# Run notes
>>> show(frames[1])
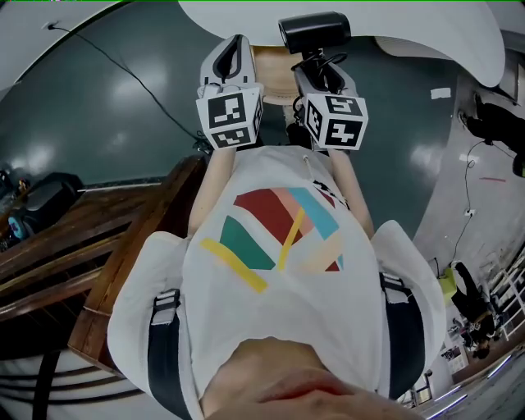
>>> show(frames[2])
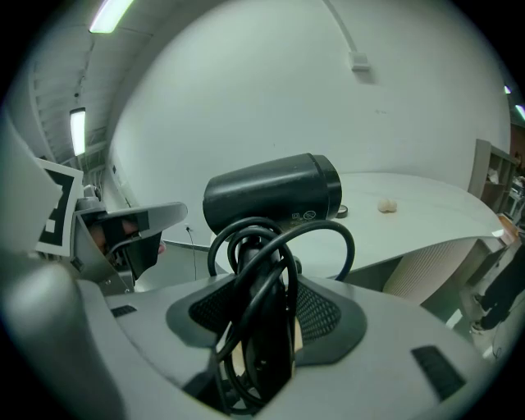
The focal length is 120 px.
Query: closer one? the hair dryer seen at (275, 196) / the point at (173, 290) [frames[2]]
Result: The point at (173, 290).
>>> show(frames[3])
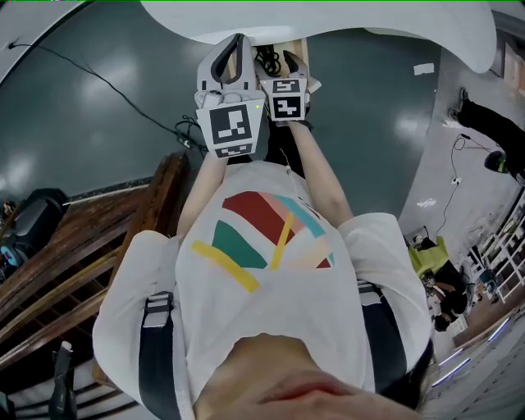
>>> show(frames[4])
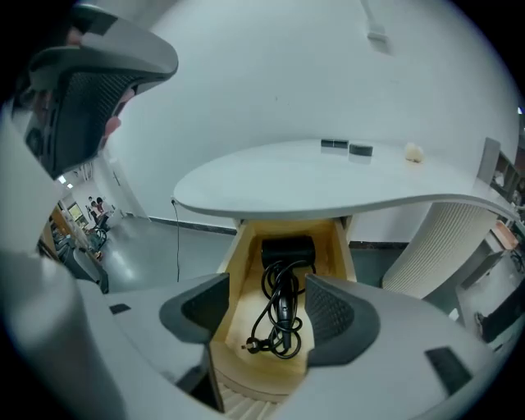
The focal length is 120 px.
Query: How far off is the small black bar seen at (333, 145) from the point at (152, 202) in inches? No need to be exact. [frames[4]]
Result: About 79 in.
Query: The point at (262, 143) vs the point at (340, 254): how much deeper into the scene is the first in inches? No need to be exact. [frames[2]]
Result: About 17 in.
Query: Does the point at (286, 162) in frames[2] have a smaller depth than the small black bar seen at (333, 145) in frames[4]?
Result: Yes.
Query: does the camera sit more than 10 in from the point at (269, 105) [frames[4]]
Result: Yes.
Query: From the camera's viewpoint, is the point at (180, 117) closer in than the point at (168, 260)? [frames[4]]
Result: Yes.
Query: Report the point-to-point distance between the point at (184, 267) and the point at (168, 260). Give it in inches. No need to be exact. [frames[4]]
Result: About 11 in.
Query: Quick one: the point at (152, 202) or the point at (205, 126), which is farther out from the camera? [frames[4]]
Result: The point at (152, 202).
